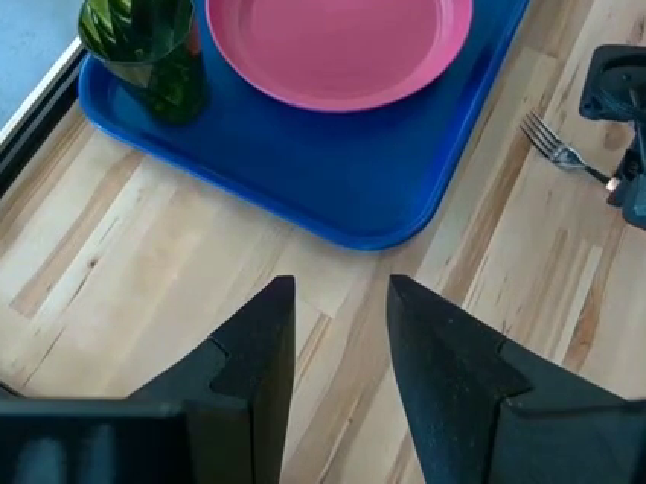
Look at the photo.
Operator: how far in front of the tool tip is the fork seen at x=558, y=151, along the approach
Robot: 349 millimeters.
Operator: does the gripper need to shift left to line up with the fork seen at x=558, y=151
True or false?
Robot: False.
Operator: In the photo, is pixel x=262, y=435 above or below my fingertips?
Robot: Below.
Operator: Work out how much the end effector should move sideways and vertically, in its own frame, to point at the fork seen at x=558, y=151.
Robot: Right 224 millimeters; down 44 millimeters.
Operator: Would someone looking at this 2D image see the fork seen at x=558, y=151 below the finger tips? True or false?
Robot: False.
